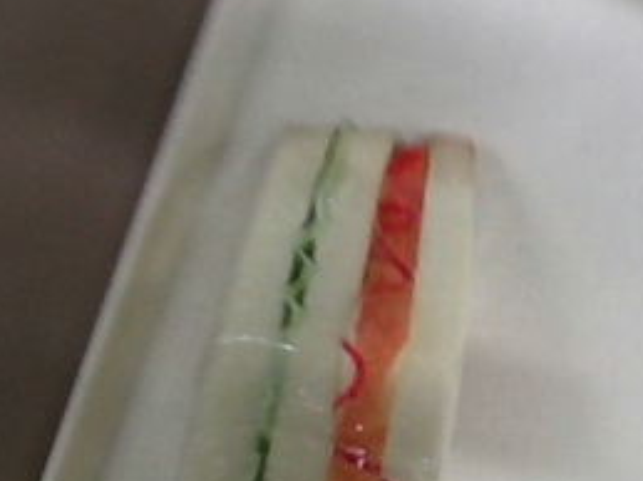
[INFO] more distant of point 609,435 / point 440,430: Point 609,435.
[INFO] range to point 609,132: 0.22 m.
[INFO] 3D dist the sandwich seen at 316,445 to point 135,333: 0.08 m.
